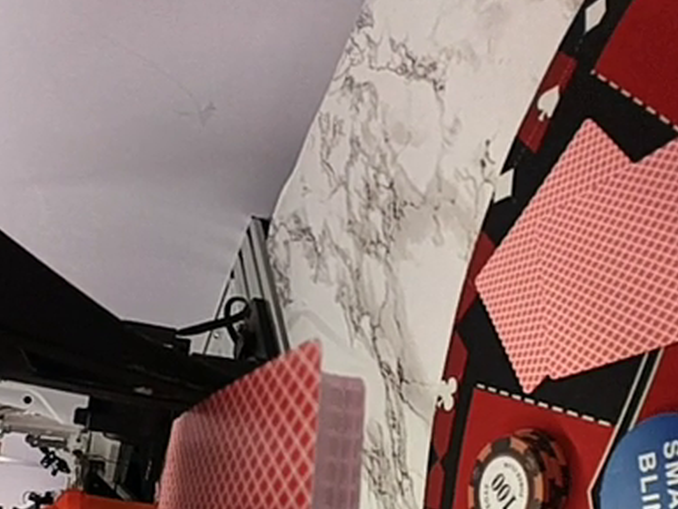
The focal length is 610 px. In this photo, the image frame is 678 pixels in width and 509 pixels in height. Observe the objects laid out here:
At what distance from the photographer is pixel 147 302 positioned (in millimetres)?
708

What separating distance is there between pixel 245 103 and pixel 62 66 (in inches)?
7.00

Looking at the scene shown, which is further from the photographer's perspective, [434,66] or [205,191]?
[205,191]

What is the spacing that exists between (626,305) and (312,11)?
42.1 centimetres

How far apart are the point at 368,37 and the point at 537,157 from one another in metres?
0.246

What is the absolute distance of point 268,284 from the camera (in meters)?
0.543

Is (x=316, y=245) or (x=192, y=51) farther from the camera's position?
(x=192, y=51)

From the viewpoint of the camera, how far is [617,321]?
0.186m

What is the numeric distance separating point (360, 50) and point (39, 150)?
332 millimetres

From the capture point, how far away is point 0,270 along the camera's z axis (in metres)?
0.107

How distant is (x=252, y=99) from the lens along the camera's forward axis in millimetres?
565

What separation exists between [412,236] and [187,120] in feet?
1.063

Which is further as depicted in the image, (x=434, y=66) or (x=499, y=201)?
(x=434, y=66)

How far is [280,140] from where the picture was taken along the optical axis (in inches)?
23.63

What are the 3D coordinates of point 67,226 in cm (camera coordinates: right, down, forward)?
(-29.3, -3.2, 61.5)

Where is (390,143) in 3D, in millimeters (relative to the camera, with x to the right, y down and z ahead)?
(32, -70, 378)

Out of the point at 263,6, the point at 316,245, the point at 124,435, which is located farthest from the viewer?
the point at 263,6

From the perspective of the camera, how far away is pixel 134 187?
602 mm

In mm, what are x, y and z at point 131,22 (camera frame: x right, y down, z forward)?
(-181, -207, 489)

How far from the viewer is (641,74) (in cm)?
19.4

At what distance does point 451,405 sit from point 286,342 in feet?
0.764

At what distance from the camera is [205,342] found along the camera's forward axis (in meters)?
0.628

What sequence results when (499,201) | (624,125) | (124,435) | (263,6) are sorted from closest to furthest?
1. (624,125)
2. (499,201)
3. (124,435)
4. (263,6)
